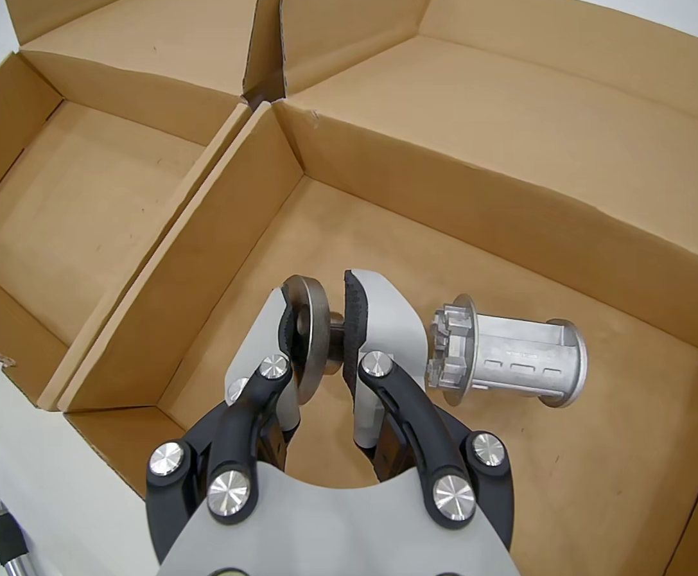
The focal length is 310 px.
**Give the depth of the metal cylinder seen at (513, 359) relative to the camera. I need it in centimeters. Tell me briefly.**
Roughly 14.1 cm.

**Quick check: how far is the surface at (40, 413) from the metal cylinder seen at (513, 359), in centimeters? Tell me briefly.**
Approximately 33.1 cm.

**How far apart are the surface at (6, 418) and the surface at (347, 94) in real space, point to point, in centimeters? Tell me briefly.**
About 35.4 cm.

